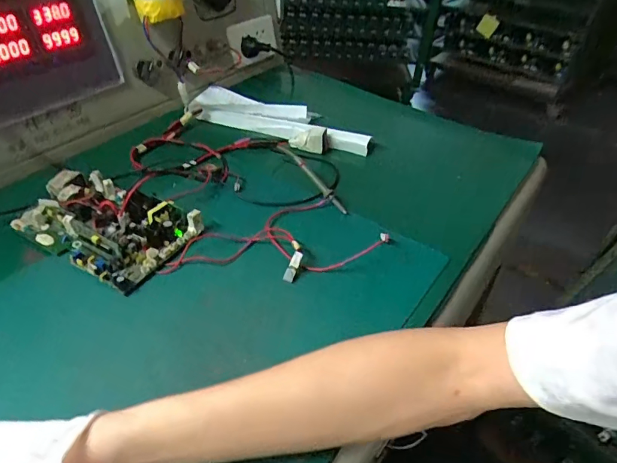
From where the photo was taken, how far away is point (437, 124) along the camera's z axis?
2.551 ft

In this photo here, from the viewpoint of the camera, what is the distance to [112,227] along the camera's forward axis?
52.5 cm

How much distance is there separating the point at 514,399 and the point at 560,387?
1.67 inches

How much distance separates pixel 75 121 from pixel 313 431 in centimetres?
57.9

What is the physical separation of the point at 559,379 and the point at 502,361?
0.039m

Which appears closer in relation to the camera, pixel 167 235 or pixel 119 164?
pixel 167 235

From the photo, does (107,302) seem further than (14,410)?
Yes

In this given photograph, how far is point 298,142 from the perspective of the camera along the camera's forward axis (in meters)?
0.694

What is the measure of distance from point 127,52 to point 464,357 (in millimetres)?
681

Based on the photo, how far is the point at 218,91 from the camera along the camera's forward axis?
0.817 metres

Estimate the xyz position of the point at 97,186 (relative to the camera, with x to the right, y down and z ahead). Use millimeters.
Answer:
(-276, -58, 585)

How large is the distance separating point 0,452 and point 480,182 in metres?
0.824

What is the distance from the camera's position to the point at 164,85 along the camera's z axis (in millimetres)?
768

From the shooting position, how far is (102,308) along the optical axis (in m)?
0.453

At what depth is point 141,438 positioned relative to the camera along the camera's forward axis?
0.903ft

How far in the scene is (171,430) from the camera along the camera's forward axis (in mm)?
283

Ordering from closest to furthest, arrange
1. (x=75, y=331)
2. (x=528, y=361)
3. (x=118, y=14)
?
1. (x=528, y=361)
2. (x=75, y=331)
3. (x=118, y=14)

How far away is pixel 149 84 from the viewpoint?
753 mm

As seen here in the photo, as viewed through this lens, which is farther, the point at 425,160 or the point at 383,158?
the point at 425,160

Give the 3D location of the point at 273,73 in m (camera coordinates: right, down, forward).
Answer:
(-0.075, -0.343, 0.976)

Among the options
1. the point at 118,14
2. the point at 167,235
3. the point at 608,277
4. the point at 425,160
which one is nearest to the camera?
the point at 167,235

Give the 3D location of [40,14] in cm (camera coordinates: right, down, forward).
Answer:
(-35.9, -29.0, 59.9)

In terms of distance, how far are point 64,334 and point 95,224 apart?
0.461 ft
